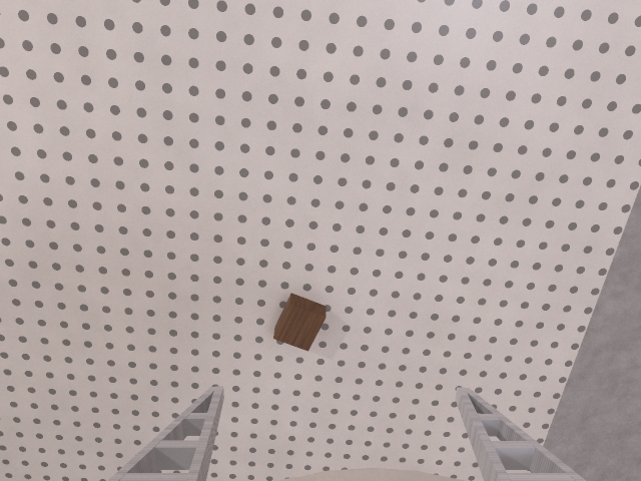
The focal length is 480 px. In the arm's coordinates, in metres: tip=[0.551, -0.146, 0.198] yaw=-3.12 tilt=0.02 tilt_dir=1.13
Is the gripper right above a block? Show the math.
Block: pixel (299, 322)
Spot straight below the gripper: (326, 185)
Gap right in the picture ≈ -0.018 m
Gap up in the picture ≈ -0.105 m
Picture right, in the arm's axes = (cos(yaw), sin(yaw)) = (cos(-3.12), sin(-3.12)) = (-1.000, -0.022)
Picture up, in the arm's axes = (-sin(yaw), cos(yaw)) = (0.022, -1.000)
Move = gap right · picture right + gap up · picture up = -0.018 · (-1.000, -0.022) + (-0.105) · (0.022, -1.000) = (0.016, 0.105) m
Goal = tip + move = (0.551, -0.146) + (0.016, 0.105) = (0.567, -0.041) m
Distance to move = √(0.016² + 0.105²) = 0.106 m
Lined up (within 0.02 m)? 0.106 ≥ 0.02, so no
